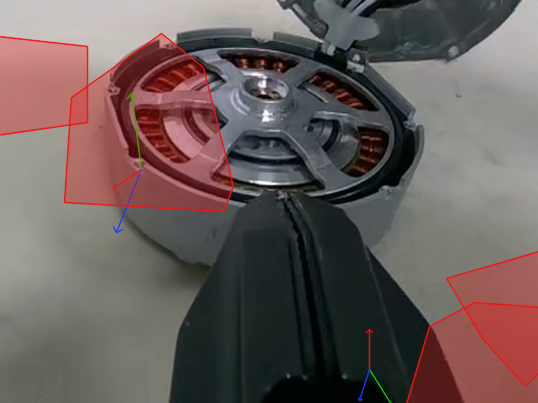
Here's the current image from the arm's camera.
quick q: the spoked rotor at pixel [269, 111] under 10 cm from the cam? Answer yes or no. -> No
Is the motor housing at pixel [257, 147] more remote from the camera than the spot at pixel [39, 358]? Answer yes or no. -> Yes
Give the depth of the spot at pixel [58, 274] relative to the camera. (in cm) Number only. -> 13.5
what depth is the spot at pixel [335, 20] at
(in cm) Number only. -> 15.6
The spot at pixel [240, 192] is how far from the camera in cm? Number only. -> 12.9
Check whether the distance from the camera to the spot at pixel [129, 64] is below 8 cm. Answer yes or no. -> No
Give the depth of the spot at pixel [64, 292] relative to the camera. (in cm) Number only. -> 13.2
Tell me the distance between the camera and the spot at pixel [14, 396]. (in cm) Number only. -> 11.2
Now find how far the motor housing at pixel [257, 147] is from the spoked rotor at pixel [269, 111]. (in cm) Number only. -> 1.3
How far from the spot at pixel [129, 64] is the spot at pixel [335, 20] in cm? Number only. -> 6.3
